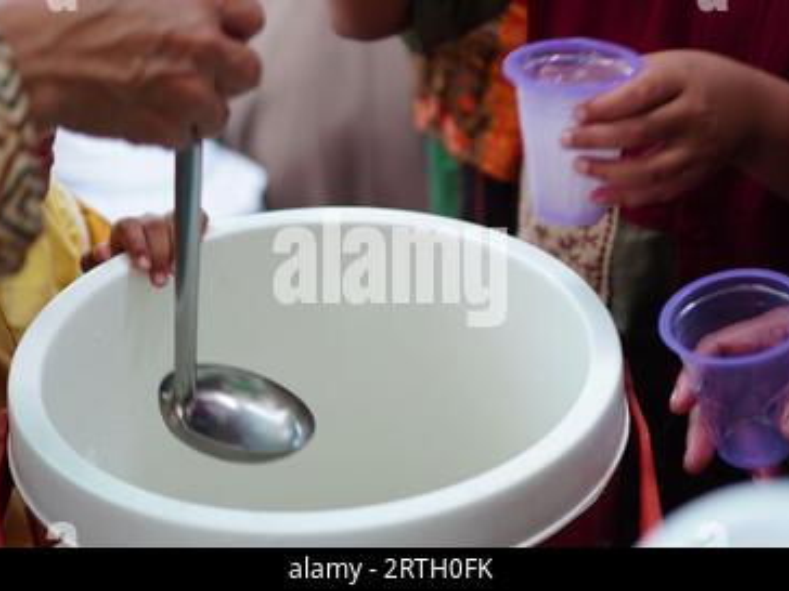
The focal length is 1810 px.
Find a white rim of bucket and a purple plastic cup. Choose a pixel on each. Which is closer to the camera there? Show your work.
White rim of bucket: pixel (347, 516), depth ≈ 84.4 cm
Purple plastic cup: pixel (742, 358), depth ≈ 96.4 cm
Comparison: 84.4 < 96.4
Closer to the camera: white rim of bucket
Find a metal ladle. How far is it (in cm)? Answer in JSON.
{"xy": [220, 388], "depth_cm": 99.7}
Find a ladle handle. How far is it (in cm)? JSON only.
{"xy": [187, 267], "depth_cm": 94.1}
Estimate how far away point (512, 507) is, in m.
0.864
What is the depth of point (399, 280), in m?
1.074
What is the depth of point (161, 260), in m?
1.033
